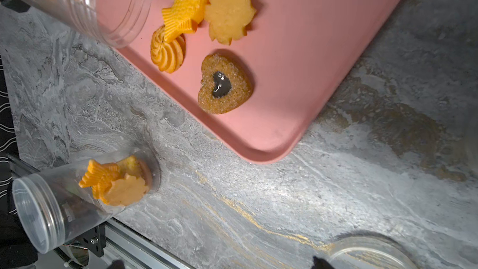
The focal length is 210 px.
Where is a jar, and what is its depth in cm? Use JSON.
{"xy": [68, 198], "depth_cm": 19.0}
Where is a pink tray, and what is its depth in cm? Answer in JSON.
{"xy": [324, 7], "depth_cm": 14.3}
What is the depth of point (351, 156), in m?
0.155
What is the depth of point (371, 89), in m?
0.142
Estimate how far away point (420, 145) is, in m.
0.135
